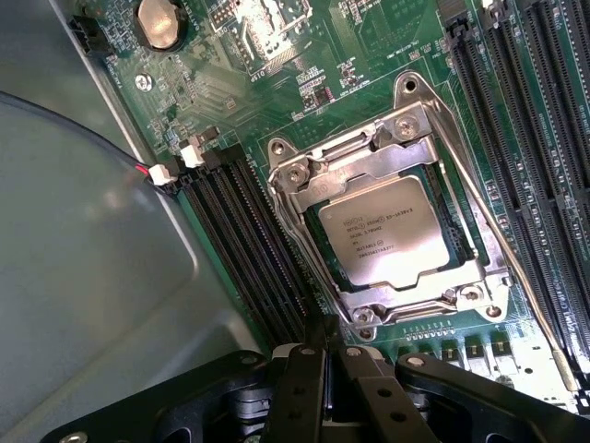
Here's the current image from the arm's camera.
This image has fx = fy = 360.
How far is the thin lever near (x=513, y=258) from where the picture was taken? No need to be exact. About 14 centimeters.
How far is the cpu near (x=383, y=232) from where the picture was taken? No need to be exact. About 14 centimeters.
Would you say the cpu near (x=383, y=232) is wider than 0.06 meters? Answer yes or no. no
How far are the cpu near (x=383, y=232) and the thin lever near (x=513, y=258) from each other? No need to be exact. About 5 centimeters, straight-line.
